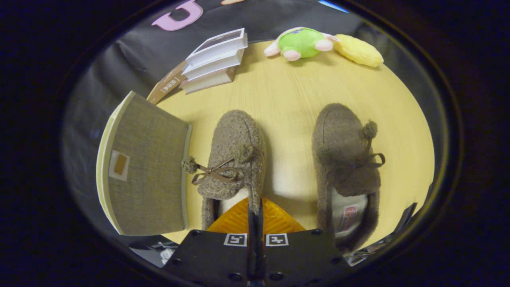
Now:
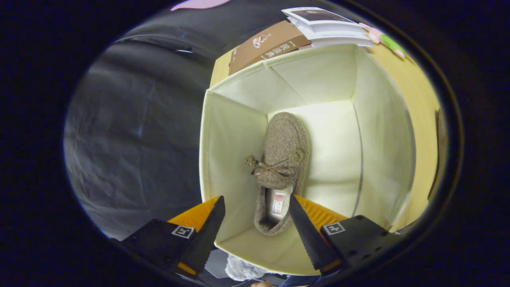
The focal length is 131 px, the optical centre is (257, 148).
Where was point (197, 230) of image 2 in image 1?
on the gripper
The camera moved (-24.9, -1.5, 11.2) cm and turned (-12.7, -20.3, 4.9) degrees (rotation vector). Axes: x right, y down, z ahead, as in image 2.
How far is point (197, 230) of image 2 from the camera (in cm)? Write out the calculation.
In image 1: it moves with the camera, so can't triangulate
Depth by eye ≈ 7.1 cm
